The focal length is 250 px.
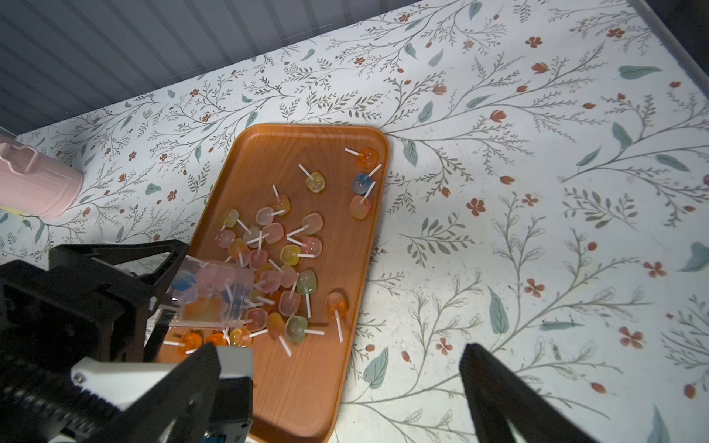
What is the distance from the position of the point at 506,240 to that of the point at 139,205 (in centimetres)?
48.1

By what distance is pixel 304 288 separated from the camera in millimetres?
255

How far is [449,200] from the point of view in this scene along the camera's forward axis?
0.25 m

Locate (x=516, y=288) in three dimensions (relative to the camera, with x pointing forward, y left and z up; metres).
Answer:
(0.210, -0.147, -0.056)

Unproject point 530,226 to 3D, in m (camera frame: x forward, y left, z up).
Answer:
(0.224, -0.169, -0.008)

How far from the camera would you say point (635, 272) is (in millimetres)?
192

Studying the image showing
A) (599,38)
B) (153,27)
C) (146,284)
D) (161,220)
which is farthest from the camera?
(153,27)

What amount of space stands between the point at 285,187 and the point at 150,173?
0.823 feet

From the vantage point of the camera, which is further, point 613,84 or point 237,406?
point 613,84

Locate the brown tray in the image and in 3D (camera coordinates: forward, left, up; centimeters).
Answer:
[307,383], at (22.4, 3.3, -14.0)

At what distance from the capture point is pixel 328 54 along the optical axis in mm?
383

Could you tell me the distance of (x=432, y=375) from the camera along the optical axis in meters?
0.20

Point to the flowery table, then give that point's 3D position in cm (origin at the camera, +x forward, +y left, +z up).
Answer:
(499, 153), at (25.5, -16.1, 6.1)

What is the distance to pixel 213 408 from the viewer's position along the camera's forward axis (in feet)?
0.45

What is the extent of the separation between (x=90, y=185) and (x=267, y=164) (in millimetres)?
347

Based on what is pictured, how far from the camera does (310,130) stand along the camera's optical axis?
323mm

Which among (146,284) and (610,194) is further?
(610,194)

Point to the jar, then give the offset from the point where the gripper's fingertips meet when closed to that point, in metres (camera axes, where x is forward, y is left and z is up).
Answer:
(214, 295), offset (0.112, 0.108, -0.010)

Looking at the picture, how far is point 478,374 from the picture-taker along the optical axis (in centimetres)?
8.6

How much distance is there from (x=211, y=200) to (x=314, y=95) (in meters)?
0.20
